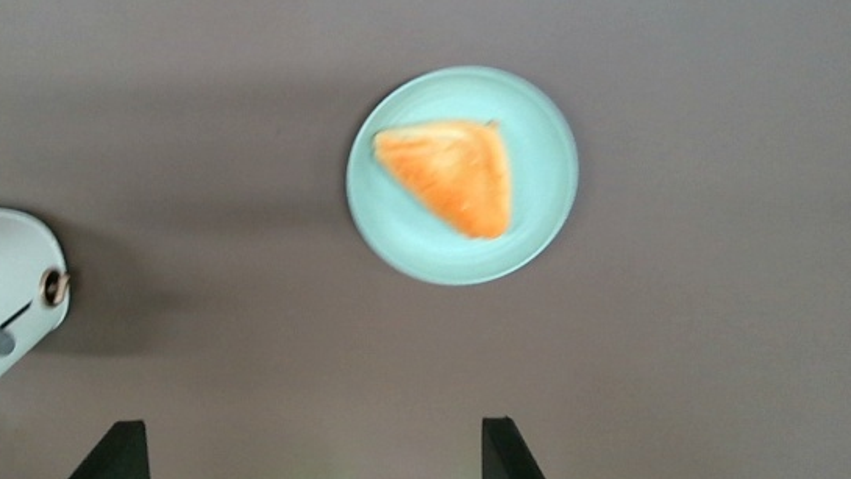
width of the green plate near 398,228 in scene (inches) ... 8.0
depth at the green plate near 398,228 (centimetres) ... 56.0
